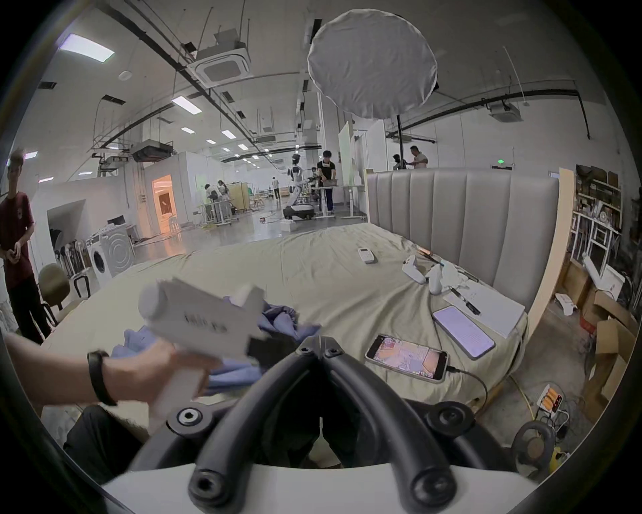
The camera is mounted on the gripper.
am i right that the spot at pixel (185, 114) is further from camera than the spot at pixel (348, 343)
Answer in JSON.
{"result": true}

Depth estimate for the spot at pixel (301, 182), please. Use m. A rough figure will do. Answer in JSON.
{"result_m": 4.0}

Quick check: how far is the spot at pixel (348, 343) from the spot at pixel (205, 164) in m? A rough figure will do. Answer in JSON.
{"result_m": 8.7}

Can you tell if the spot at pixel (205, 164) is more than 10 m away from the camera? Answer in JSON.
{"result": false}

